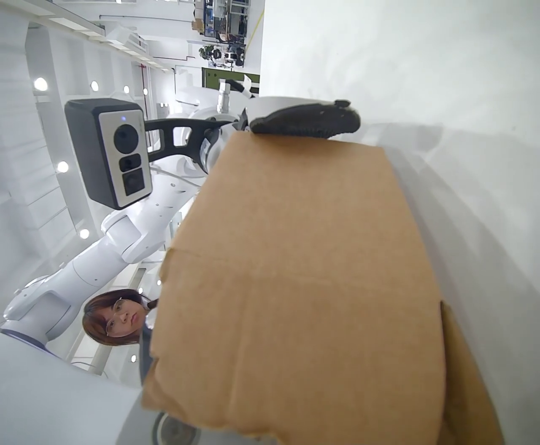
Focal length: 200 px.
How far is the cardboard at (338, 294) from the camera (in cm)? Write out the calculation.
Actual span ~ 7.8 cm
Opposite edges: (161, 277), (439, 305)
Span in pixels = sqrt((439 - 161)**2 + (305 - 277)**2) = 279 px
Depth = focal length * actual span / span in pixels = 200 * 7.8 / 279 = 5.6 cm
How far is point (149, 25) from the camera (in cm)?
414.7
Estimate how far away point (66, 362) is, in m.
0.328
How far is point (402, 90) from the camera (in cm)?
10.5
